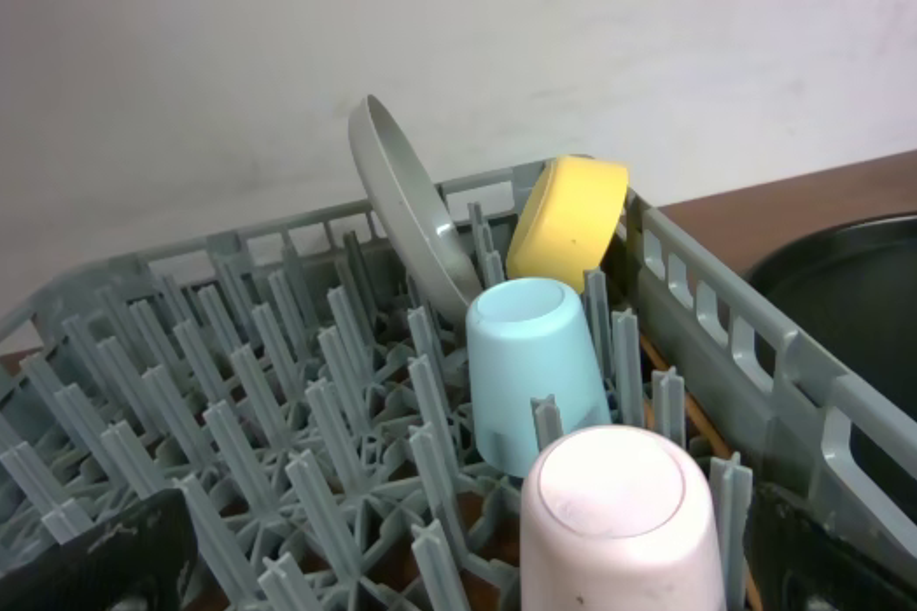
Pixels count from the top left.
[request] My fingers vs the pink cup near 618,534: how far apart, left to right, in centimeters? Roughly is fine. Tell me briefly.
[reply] From here, 4 cm right.
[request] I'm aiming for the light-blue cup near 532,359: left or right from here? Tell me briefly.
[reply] Easy: right.
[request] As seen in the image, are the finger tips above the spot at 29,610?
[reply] Yes.
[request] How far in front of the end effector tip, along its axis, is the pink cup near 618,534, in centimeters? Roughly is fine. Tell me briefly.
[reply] Approximately 5 cm.
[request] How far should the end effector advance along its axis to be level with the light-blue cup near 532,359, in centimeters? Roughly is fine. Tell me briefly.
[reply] Roughly 16 cm ahead of the tips.
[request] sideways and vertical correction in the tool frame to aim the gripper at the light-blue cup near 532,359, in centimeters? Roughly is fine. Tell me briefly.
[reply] Shift 3 cm right and 6 cm down.
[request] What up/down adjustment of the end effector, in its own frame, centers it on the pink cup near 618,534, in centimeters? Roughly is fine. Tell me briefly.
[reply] Roughly 5 cm down.
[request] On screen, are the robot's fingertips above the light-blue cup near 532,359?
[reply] No.
